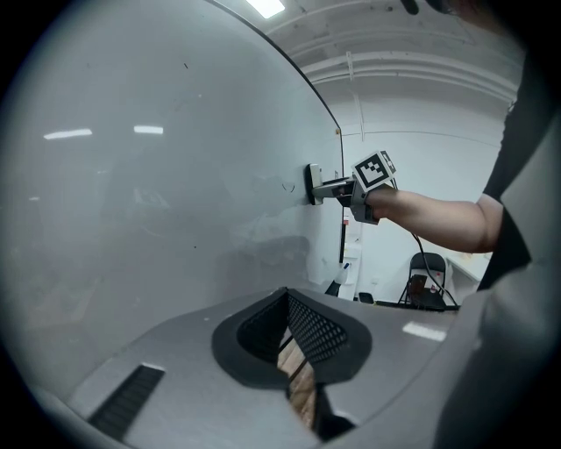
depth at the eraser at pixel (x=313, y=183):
0.341 m
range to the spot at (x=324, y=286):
0.592 m
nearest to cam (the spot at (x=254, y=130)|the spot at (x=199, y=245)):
the spot at (x=199, y=245)
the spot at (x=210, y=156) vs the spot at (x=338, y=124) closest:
the spot at (x=210, y=156)
